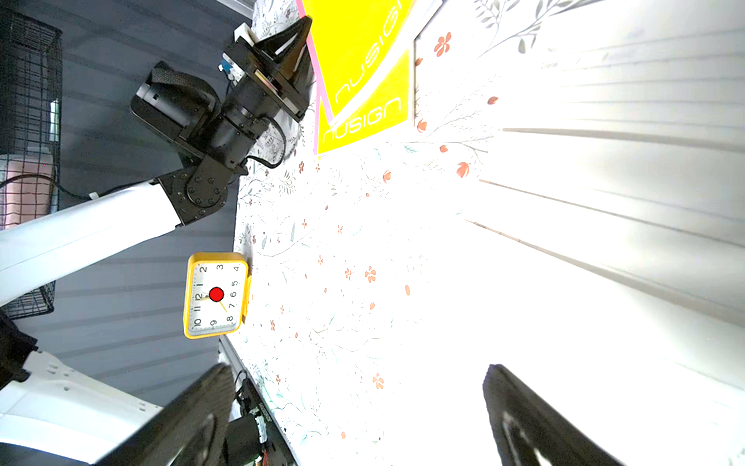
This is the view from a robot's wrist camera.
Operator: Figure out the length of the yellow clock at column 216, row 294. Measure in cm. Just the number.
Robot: 15.5
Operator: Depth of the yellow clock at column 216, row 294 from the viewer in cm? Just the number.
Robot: 49.5
